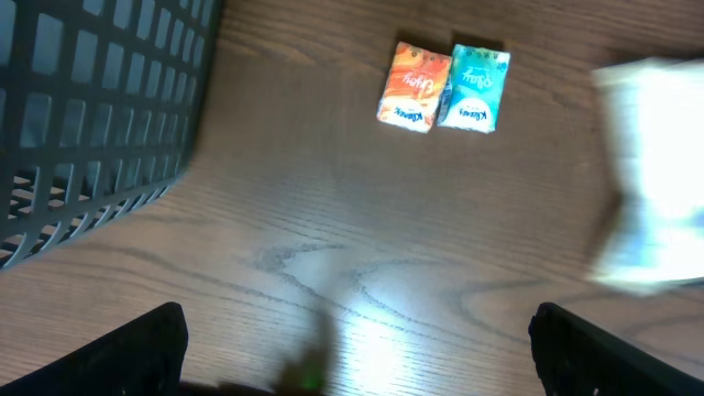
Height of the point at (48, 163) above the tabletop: 21 centimetres.
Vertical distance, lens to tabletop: 38 centimetres.
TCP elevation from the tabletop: 29 centimetres.
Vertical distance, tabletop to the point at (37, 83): 23 centimetres.
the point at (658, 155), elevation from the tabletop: 0 centimetres.
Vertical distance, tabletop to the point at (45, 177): 21 centimetres.
